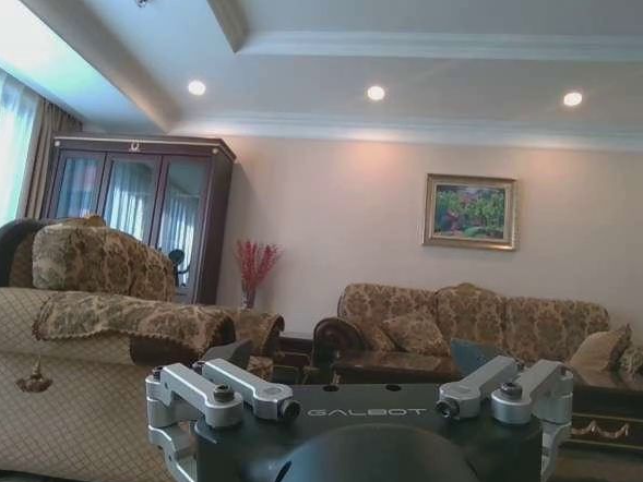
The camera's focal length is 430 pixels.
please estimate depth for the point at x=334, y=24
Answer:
2.892 m
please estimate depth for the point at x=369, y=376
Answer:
1.547 m
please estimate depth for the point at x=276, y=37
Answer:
3.047 m
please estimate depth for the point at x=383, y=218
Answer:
3.751 m
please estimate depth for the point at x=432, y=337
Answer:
3.031 m
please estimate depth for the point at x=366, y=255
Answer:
3.707 m
